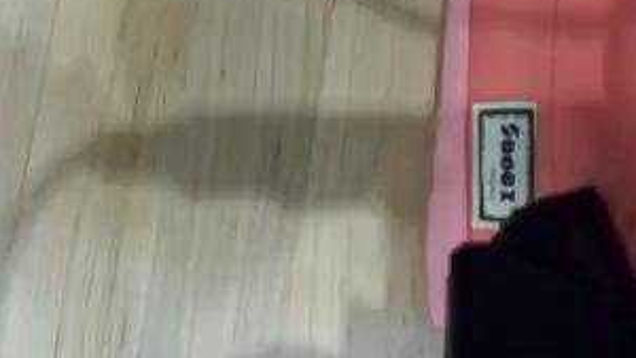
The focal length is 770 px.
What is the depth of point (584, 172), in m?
0.215
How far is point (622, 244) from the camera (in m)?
0.172
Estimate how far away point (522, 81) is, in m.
0.220
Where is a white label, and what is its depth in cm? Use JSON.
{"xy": [501, 164], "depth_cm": 22.0}
